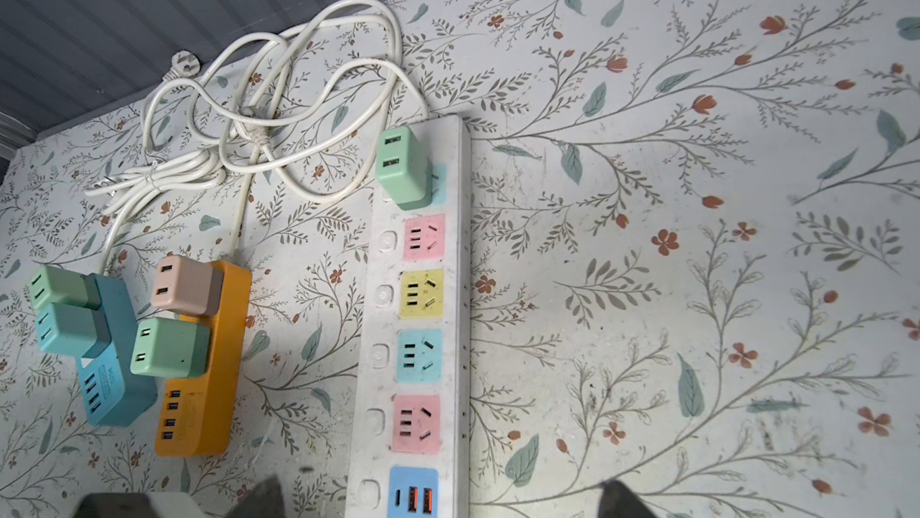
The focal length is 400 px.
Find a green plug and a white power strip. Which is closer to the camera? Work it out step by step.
Green plug: pixel (172, 344), depth ≈ 31.7 cm
White power strip: pixel (408, 486), depth ≈ 25.6 cm
Compare the depths: 25.6 < 31.7
Closer: white power strip
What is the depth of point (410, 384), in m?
0.276
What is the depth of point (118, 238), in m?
0.491
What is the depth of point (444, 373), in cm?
27.1
